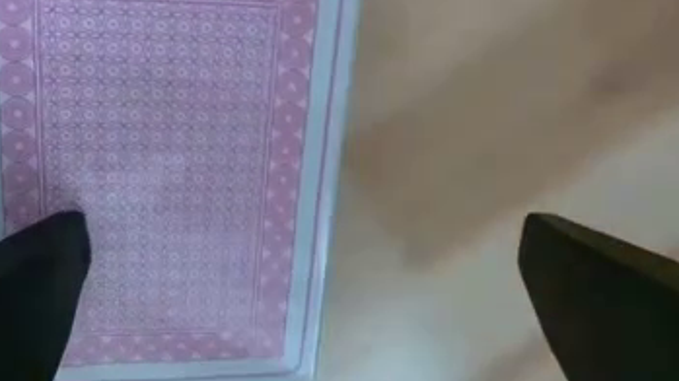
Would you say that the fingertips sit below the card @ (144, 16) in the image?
yes
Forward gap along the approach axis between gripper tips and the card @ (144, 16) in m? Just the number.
0.010
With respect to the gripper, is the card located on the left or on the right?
left
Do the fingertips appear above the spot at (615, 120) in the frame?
no
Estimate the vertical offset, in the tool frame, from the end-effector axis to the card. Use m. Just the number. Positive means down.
-0.038
